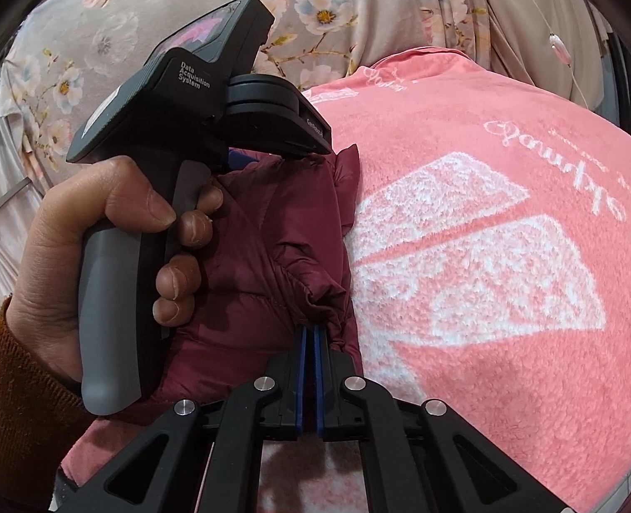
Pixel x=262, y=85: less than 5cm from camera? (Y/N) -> N
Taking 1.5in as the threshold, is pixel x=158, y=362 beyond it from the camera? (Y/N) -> Y
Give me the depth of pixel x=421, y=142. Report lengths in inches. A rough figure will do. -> about 9in
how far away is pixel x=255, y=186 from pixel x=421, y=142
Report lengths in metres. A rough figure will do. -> about 0.17m
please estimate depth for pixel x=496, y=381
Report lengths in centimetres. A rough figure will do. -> about 7cm
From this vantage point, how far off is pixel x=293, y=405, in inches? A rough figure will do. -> about 3in
